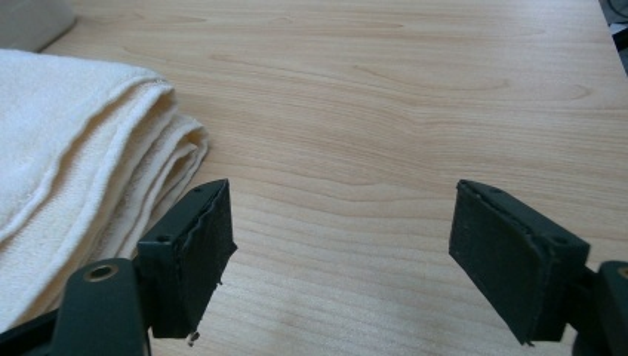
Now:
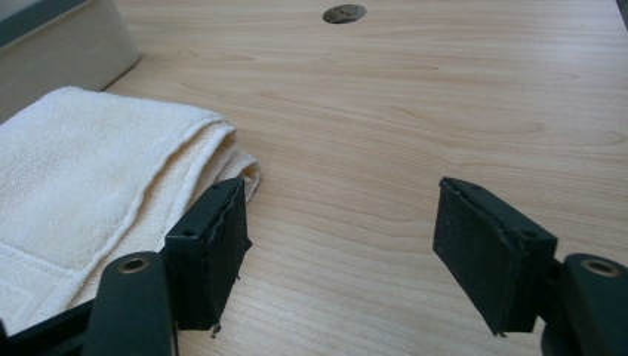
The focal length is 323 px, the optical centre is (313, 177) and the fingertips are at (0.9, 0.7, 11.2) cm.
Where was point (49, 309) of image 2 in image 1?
out of view
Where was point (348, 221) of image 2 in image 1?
[305, 188]
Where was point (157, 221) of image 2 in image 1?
[77, 194]
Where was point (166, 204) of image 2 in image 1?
[88, 173]
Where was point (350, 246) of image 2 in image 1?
[306, 214]
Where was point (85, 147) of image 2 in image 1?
out of view
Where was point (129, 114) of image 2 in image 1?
[45, 73]
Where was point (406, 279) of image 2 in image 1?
[366, 246]
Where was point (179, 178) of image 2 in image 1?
[104, 143]
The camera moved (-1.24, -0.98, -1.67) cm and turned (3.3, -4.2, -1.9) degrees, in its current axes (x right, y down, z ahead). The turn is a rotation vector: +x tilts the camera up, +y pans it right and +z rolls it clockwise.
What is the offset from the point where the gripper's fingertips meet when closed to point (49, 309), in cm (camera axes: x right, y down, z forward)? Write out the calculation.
In image 1: out of view, so can't triangulate
Depth: about 13.2 cm
Right of the camera = (x - centre x) * depth / focal length = (49 - 313) * 13.2 / 323 = -10.8 cm
Down from the camera = (y - centre y) * depth / focal length = (309 - 177) * 13.2 / 323 = 5.4 cm
Offset = (right, down, depth) - fingertips = (-10.8, 5.4, 13.2) - (0.9, 0.7, 11.2) = (-11.7, 4.7, 2.0) cm
Between the fingers? no
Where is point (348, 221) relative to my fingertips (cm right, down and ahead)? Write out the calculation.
In image 1: (305, 188)
Lens distortion: small
Corrected for the turn = (305, 188) rotated by (-3.3, 4.2, 1.9) degrees = (328, 207)
Parallax in x = 328 - 348 = -20 px
Pixels from centre = 328 - 313 = 15 px
Depth = (focal length * move right - pixels from centre * move ahead) / parallax = (323 * (-1.24) - 15 * (-1.67)) / (-20) = (-400.52 - (-25.05)) / (-20) = -375.47 / (-20) = 18.8 cm
Right of the camera = (x - centre x) * depth / focal length = (348 - 313) * 18.8 / 323 = 2.0 cm
Down from the camera = (y - centre y) * depth / focal length = (221 - 177) * 18.8 / 323 = 2.6 cm
Offset = (right, down, depth) - fingertips = (2.0, 2.6, 18.8) - (0.9, 0.7, 11.2) = (1.1, 1.9, 7.6) cm
Between the fingers? no
